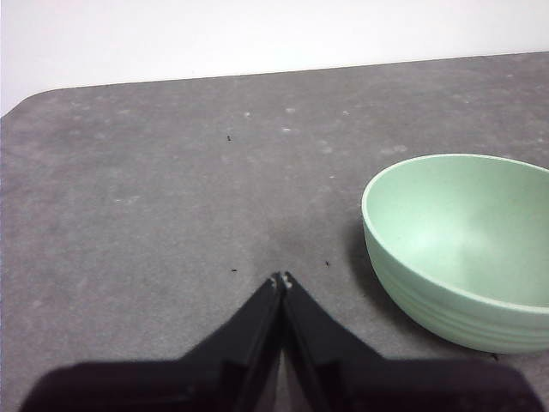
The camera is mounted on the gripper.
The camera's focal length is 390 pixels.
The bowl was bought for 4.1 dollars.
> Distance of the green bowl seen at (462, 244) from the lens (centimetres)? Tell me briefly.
Maybe 30.0 cm.
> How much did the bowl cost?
4.1 dollars
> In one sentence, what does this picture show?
It shows a robot's dark gripper over a grey tabletop with a light green bowl on the right.
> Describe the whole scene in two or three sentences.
A pale green bowl sits on a dark grey, slightly mottled surface, partly cut off by the right edge of the photo. The dark jaws of a gripper reach in from the bottom, and a plain white background shows along the top.
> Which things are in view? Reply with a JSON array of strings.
["green bowl", "grey tabletop", "dark gripper", "white background"]
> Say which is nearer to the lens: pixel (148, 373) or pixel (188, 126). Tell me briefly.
Pixel (148, 373).
